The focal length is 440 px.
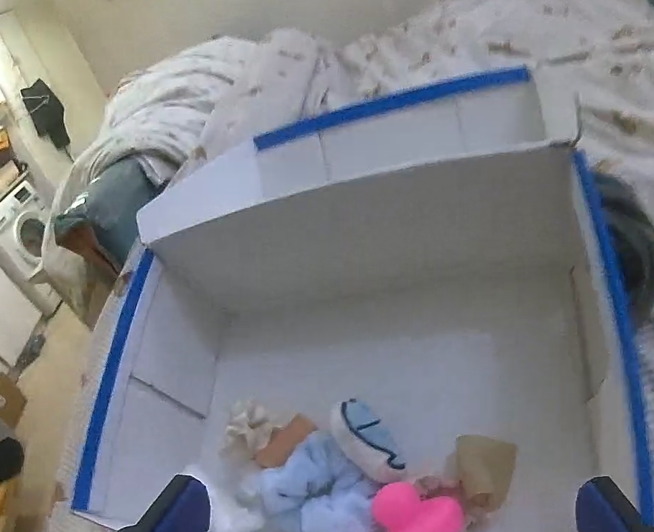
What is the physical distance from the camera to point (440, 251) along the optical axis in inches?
12.50

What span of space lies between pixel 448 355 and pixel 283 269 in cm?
15.0

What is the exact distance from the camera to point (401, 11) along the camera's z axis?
1.449m

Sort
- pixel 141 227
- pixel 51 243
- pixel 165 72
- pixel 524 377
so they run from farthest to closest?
pixel 165 72, pixel 51 243, pixel 141 227, pixel 524 377

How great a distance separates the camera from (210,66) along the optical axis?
115.6 centimetres

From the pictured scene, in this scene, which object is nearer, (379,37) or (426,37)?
(426,37)

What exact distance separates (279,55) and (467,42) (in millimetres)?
497

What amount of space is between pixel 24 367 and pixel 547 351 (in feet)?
9.189

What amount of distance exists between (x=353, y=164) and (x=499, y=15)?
87.0cm

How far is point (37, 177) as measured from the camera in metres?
2.703

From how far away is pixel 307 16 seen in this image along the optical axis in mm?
1485

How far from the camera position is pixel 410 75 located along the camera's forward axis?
100.4 cm

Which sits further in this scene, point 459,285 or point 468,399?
point 459,285

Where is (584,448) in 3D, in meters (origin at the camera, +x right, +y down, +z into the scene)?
(0.159, 0.108, 0.222)

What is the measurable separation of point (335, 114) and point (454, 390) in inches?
14.07

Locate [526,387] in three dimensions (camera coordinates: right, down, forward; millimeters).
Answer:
(133, 79, 266)

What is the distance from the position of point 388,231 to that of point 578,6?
113.0cm

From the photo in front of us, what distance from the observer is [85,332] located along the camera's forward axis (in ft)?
6.752

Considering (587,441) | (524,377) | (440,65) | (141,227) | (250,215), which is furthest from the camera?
(440,65)

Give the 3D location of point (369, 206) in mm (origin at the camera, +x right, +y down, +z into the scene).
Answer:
(28, -40, 295)

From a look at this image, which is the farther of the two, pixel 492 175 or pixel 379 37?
pixel 379 37

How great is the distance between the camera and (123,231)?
2.114 feet

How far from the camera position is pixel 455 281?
1.115ft
